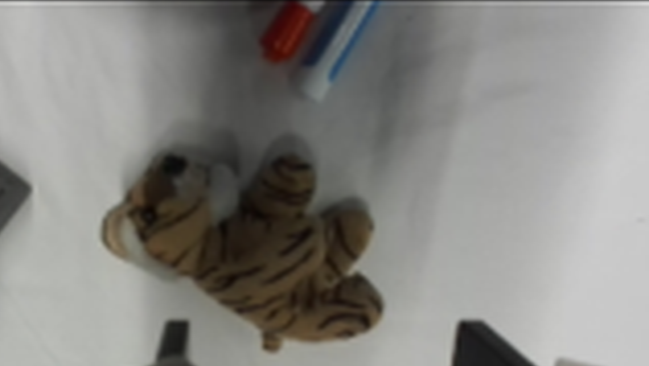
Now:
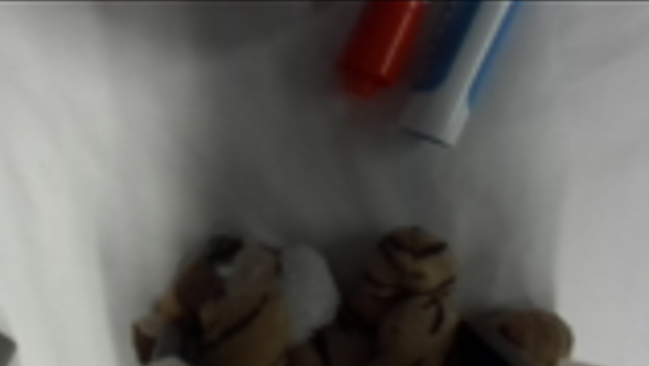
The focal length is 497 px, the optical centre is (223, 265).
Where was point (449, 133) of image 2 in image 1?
[318, 95]
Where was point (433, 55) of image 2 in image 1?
[315, 45]
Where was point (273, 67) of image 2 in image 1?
[223, 34]
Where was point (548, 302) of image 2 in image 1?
[367, 205]
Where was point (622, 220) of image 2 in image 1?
[413, 164]
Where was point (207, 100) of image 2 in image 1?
[179, 47]
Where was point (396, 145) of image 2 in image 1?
[290, 96]
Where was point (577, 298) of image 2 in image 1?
[383, 208]
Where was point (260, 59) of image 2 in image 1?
[216, 27]
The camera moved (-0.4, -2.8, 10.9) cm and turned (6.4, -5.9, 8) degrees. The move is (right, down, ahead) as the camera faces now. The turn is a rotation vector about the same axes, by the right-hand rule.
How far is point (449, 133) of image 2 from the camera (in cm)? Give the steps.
Match in image 1: (318, 95)
Lens distortion: small
Corrected for the turn = (318, 95) rotated by (-6.4, 5.9, -8) degrees = (347, 137)
Disparity in x = 347 − 449 = -102 px
Pixels from centre = 347 − 223 = 124 px
Depth = (focal length × move right − pixels from centre × move ahead) / disparity = (497 × (-0.4) − 124 × 10.9) / (-102) = (-198.8 − 1351.6) / (-102) = -1550.4 / (-102) = 15.2 cm
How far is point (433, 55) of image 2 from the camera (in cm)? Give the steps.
Match in image 1: (315, 45)
Lens distortion: small
Corrected for the turn = (315, 45) rotated by (-6.4, 5.9, -8) degrees = (336, 91)
Disparity in x = 336 − 433 = -97 px
Pixels from centre = 336 − 223 = 113 px
Depth = (focal length × move right − pixels from centre × move ahead) / disparity = (497 × (-0.4) − 113 × 10.9) / (-97) = (-198.8 − 1231.7) / (-97) = -1430.5 / (-97) = 14.7 cm
